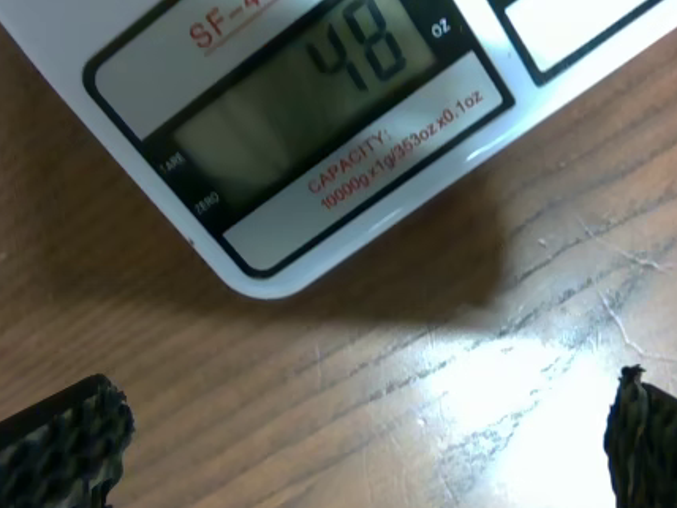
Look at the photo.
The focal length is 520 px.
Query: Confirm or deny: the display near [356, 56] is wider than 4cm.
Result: No
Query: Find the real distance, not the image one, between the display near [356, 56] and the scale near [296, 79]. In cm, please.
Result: 1.3cm
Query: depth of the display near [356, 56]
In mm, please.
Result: 102mm
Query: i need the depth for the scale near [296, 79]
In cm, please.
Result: 10.2cm
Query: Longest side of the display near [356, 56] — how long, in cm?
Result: 5.2cm
